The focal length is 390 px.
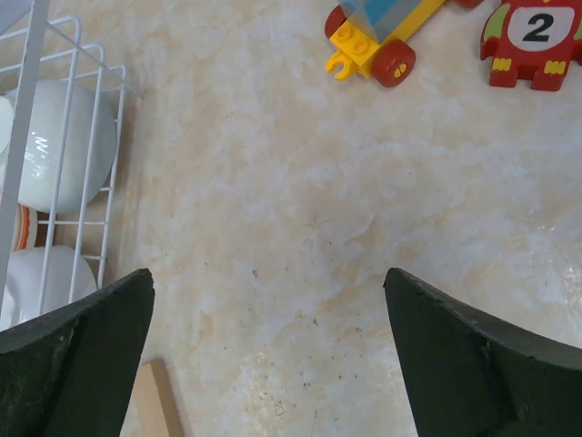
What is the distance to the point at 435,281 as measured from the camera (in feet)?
0.768

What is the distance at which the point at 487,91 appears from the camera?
0.238m

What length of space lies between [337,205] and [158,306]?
0.556 feet

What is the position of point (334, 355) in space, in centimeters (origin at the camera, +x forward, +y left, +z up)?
(25.2, -2.8, -8.8)

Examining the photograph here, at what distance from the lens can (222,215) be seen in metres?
0.305

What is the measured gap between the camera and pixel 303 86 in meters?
0.292

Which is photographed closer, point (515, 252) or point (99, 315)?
point (99, 315)

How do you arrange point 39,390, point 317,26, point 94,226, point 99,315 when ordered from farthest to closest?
point 94,226
point 317,26
point 99,315
point 39,390

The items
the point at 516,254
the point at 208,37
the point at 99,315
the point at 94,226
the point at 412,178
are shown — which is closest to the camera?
the point at 99,315

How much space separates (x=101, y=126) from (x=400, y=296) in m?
0.288

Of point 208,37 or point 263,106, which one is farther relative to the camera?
point 208,37

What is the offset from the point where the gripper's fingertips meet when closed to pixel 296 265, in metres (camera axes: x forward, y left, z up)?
(0.124, -0.012, -0.011)

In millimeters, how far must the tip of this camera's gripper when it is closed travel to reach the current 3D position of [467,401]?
80

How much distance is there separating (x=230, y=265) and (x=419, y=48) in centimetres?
19.9

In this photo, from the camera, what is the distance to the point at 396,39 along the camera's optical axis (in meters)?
0.245

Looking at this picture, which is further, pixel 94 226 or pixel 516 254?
pixel 94 226

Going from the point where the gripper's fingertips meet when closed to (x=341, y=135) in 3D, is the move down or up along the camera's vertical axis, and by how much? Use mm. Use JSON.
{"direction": "up", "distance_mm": 79}

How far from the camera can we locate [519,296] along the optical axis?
0.705 feet

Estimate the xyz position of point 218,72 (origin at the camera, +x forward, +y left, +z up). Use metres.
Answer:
(0.328, 0.061, 0.122)

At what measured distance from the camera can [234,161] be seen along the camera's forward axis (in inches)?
12.12

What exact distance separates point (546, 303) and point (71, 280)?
0.316 metres

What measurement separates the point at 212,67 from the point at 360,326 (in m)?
0.240

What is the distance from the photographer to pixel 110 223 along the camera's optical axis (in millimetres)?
355

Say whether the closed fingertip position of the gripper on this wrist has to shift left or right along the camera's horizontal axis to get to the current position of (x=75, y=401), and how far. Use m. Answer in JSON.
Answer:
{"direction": "left", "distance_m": 0.041}

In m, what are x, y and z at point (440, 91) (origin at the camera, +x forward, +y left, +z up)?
(0.249, -0.094, 0.080)

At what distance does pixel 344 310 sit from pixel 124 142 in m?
0.256

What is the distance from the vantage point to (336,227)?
26.4 centimetres
